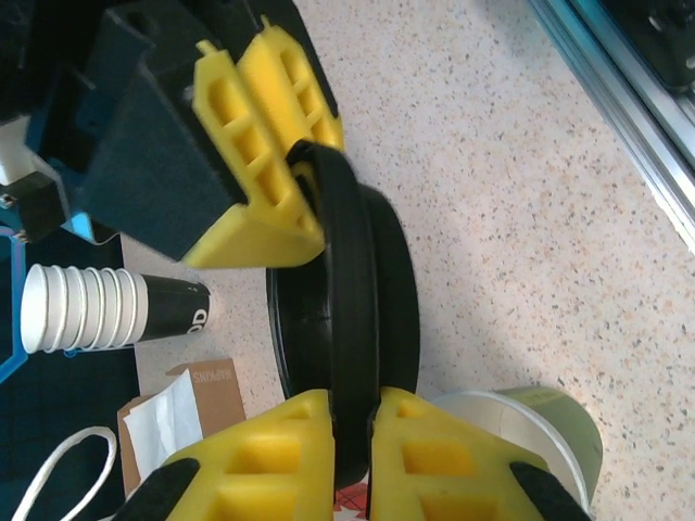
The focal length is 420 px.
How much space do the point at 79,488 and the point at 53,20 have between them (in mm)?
687

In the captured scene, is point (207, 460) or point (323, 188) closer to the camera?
point (207, 460)

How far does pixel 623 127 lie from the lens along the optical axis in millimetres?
262

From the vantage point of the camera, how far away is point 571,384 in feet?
0.880

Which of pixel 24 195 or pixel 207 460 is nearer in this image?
pixel 207 460

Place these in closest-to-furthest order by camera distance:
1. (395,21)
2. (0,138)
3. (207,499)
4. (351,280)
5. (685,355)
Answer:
(207,499), (351,280), (0,138), (685,355), (395,21)

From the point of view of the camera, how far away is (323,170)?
0.097 meters

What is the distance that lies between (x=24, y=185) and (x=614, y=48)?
1.078ft

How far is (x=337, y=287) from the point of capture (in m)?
0.079

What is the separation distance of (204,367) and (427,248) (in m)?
0.294

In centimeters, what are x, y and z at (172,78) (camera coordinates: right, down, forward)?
(-3.6, -3.7, 8.5)

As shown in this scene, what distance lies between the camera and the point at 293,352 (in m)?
0.155

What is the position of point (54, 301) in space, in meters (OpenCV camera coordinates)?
(-0.278, 0.039, 0.398)

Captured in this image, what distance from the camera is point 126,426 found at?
0.577 metres

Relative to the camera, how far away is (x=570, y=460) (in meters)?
0.171

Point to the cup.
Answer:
(521,434)

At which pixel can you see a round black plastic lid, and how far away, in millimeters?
(365,282), 81 millimeters

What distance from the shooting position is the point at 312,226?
4.69 inches

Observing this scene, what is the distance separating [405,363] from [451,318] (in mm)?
246
